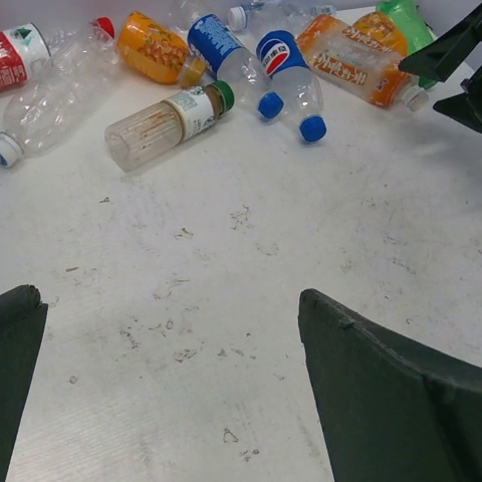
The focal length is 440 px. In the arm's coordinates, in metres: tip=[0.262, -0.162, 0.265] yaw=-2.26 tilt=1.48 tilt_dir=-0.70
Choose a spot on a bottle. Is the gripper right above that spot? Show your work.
Bottle: pixel (172, 121)
Where the gripper would land: (138, 435)
Gap right in the picture ~ 0.015 m
Gap up in the picture ~ 0.325 m
Picture right, in the arm's axes = (cos(yaw), sin(yaw)) = (cos(-2.26), sin(-2.26)) = (-0.636, -0.772)
Picture up, in the arm's axes = (-sin(yaw), cos(yaw)) = (0.772, -0.636)
Move = gap right * picture right + gap up * picture up = 0.015 * (-0.636, -0.772) + 0.325 * (0.772, -0.636) = (0.241, -0.218) m
Goal = tip + move = (0.262, -0.162) + (0.241, -0.218) = (0.503, -0.380) m
Length of the move = sqrt(0.241**2 + (-0.218)**2) = 0.325 m
Lined up (within 0.02 m)? 0.325 >= 0.02, so no
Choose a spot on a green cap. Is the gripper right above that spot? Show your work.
Green cap: pixel (219, 84)
Where the gripper would land: (138, 435)
Gap right in the picture ~ 0.071 m
Gap up in the picture ~ 0.395 m
Picture right, in the arm's axes = (cos(yaw), sin(yaw)) = (cos(-2.26), sin(-2.26)) = (-0.636, -0.772)
Picture up, in the arm's axes = (-sin(yaw), cos(yaw)) = (0.772, -0.636)
Move = gap right * picture right + gap up * picture up = 0.071 * (-0.636, -0.772) + 0.395 * (0.772, -0.636) = (0.260, -0.306) m
Goal = tip + move = (0.262, -0.162) + (0.260, -0.306) = (0.522, -0.468) m
Length of the move = sqrt(0.260**2 + (-0.306)**2) = 0.402 m
Lined up (within 0.02 m)? 0.402 >= 0.02, so no
